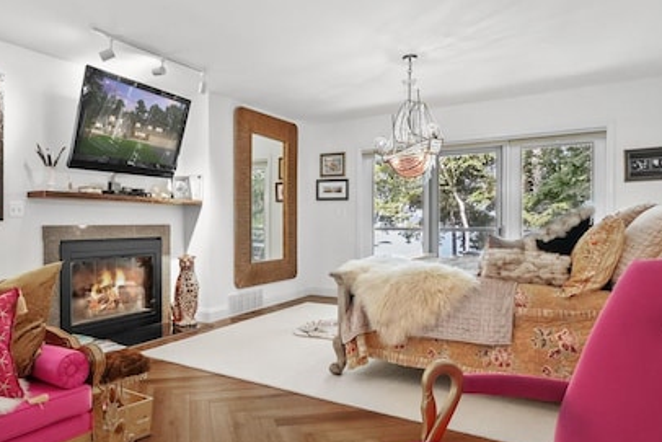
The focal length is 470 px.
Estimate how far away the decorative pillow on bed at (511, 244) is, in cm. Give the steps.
Edge pixels: (486, 242), (536, 244)
Real size ≈ 33.1 cm
Apparent size = sqrt((536 - 486)^2 + (244 - 242)^2) = 50 px
Depth = focal length * real size / apparent size = 470 * 33.1 / 50 = 311.1 cm
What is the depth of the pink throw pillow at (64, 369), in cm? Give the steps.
Edge pixels: (34, 361), (90, 373)
Real size ≈ 23.0 cm
Apparent size = sqrt((90 - 34)^2 + (373 - 361)^2) = 57 px
Depth = focal length * real size / apparent size = 470 * 23.0 / 57 = 189.6 cm
